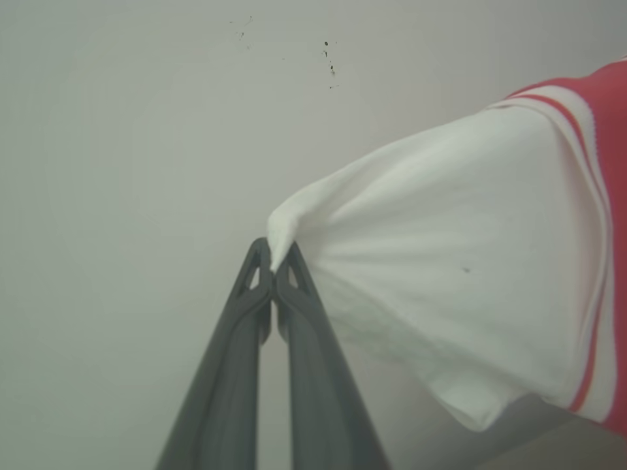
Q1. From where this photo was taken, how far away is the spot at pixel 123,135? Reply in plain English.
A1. From the viewpoint of this photo, the spot at pixel 123,135 is 34 centimeters away.

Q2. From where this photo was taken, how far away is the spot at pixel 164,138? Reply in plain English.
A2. From the viewpoint of this photo, the spot at pixel 164,138 is 36 centimeters away.

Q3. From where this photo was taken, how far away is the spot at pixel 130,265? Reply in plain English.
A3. From the viewpoint of this photo, the spot at pixel 130,265 is 37 centimeters away.

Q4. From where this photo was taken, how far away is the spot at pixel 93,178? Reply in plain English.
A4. From the viewpoint of this photo, the spot at pixel 93,178 is 34 centimeters away.

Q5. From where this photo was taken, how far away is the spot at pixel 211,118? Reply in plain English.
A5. From the viewpoint of this photo, the spot at pixel 211,118 is 37 centimeters away.

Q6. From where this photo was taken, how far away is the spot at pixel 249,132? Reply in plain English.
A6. From the viewpoint of this photo, the spot at pixel 249,132 is 40 centimeters away.

